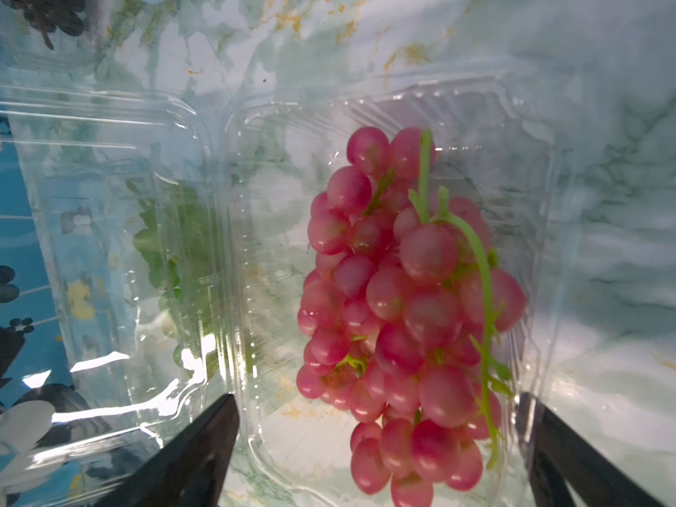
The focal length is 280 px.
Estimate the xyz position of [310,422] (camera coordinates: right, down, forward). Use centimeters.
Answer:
(-1.8, 11.4, 21.0)

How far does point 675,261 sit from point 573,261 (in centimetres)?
3.0

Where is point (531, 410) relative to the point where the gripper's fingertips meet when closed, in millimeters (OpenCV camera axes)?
(45, -7, -19)

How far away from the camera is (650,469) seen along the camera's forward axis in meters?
0.102

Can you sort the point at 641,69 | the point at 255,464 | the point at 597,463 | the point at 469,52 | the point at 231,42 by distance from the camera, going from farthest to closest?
1. the point at 255,464
2. the point at 231,42
3. the point at 469,52
4. the point at 641,69
5. the point at 597,463

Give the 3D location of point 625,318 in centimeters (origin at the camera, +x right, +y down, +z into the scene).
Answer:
(11.2, 2.4, 9.9)

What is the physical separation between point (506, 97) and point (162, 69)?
25.2 cm

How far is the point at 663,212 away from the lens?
0.289 feet

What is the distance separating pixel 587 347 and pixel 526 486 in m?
0.075

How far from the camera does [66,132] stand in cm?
35.1

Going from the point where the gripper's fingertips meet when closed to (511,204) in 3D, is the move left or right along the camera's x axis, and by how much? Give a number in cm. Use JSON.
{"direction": "right", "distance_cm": 6.4}

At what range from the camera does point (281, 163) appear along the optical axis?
0.601 feet

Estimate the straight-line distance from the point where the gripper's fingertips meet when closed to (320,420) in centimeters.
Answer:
12.7

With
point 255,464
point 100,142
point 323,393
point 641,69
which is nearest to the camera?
point 641,69

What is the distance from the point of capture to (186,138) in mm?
232

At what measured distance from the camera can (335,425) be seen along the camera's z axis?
0.645ft

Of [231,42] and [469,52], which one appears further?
[231,42]

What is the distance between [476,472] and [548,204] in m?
0.100

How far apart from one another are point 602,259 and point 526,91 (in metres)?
0.069

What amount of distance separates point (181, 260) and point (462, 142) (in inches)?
7.74

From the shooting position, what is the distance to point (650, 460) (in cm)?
10.2

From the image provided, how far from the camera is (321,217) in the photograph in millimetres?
119

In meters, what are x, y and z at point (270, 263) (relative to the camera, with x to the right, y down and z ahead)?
(-0.046, 0.006, 0.204)

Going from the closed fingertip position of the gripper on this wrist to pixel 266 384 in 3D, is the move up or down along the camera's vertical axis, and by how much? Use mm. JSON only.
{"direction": "down", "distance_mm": 47}

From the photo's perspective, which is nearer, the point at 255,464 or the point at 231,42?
the point at 231,42

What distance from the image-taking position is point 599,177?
0.096 metres
